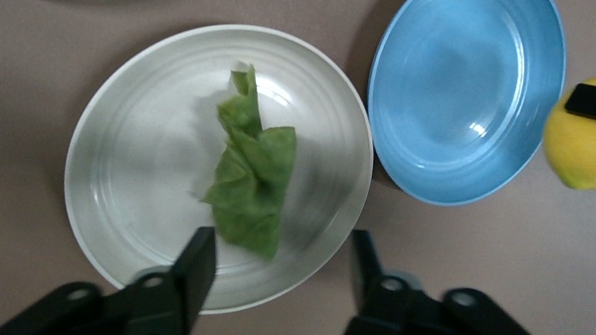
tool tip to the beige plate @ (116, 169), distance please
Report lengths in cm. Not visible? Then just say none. 12.9
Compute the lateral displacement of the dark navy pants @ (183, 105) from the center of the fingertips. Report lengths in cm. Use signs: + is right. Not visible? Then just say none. none
